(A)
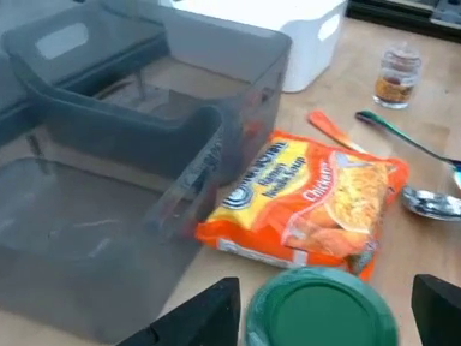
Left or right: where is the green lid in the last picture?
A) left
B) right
B) right
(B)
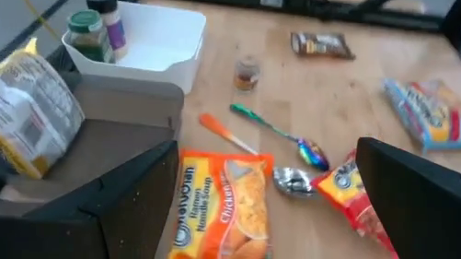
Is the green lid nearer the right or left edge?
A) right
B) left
B) left
